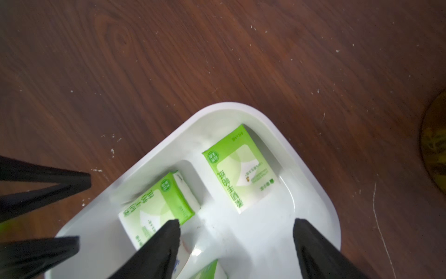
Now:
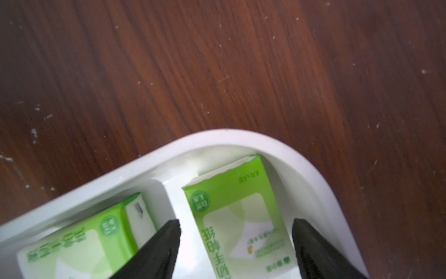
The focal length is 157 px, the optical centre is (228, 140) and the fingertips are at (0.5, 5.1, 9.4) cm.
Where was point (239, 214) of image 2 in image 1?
[237, 159]
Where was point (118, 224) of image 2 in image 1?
[170, 183]
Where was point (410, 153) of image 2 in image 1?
[346, 103]
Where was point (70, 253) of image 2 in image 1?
[146, 206]
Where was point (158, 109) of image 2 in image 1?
[181, 118]
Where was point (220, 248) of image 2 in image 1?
[230, 182]
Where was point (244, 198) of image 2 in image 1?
[237, 149]
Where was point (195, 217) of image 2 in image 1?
[211, 167]
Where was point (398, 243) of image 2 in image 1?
[359, 166]
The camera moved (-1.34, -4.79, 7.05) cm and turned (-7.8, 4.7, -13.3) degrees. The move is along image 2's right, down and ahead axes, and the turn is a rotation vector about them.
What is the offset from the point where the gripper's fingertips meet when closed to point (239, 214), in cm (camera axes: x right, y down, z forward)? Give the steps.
Same point in image 1: (237, 159)
Lens distortion: small
Corrected for the turn = (237, 159) rotated by (7.8, -4.7, 13.3) degrees = (222, 138)
Disparity in y = 138 − 214 = -76 px
Pixels from centre = 138 − 140 = -2 px
Depth = (focal length × move down − pixels from centre × move ahead) / disparity = (157 × (-4.79) − (-2) × 7.05) / (-76) = (-752.03 − (-14.1)) / (-76) = -737.93 / (-76) = 9.7 cm
Right of the camera ≈ 0.7 cm
Down from the camera ≈ 4.3 cm
From the fingertips = (right, down, depth) − fingertips = (0.7, 4.3, 9.7) − (0.5, 5.1, 9.4) = (0.2, -0.8, 0.3) cm
Between the fingers? maybe
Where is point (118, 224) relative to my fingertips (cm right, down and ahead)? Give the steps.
Same point in image 1: (170, 183)
Lens distortion: small
Corrected for the turn = (170, 183) rotated by (7.8, -4.7, 13.3) degrees = (150, 146)
Disparity in y = 146 − 224 = -78 px
Pixels from centre = 146 − 140 = 6 px
Depth = (focal length × move down − pixels from centre × move ahead) / disparity = (157 × (-4.79) − 6 × 7.05) / (-78) = (-752.03 − 42.3) / (-78) = -794.33 / (-78) = 10.2 cm
Right of the camera ≈ -7.3 cm
Down from the camera ≈ 5.1 cm
From the fingertips = (right, down, depth) − fingertips = (-7.3, 5.1, 10.2) − (0.5, 5.1, 9.4) = (-7.8, 0.0, 0.8) cm
Between the fingers? no
